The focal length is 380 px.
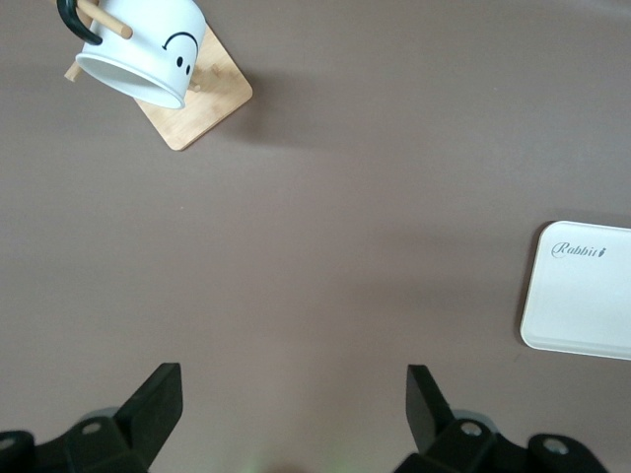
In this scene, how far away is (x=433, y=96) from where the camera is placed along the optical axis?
1.948 feet

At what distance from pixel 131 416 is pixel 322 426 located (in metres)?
0.63

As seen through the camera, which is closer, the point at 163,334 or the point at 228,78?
the point at 228,78

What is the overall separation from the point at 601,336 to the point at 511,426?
0.22m

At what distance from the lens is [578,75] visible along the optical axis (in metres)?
0.59

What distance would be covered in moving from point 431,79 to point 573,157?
0.853ft

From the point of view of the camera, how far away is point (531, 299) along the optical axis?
0.64 metres

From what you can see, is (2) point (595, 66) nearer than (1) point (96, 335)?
Yes

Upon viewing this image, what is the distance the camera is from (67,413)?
68.4cm

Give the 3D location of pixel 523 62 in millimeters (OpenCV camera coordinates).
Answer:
(315, -275, 584)

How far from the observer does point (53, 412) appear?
0.68m

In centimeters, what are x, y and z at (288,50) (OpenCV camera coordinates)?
(-4.7, -29.3, 58.6)

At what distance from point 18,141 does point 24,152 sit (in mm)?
19

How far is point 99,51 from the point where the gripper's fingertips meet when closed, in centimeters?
31.7

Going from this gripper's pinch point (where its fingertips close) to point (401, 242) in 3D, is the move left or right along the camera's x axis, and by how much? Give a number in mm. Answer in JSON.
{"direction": "right", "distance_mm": 147}

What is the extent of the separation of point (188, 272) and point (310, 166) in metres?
0.27

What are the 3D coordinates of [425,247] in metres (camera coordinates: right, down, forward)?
(0.176, 0.012, 0.630)

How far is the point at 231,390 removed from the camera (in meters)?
0.67

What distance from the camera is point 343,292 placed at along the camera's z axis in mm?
643

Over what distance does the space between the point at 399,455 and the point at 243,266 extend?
1.460 feet

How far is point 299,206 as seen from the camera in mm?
623

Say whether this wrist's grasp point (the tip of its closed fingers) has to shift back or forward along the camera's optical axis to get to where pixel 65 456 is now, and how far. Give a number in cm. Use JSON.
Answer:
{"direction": "back", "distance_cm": 6.7}

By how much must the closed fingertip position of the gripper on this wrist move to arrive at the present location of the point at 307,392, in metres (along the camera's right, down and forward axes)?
(-0.010, 0.206, 0.508)

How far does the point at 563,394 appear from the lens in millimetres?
665

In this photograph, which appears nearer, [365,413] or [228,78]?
[228,78]
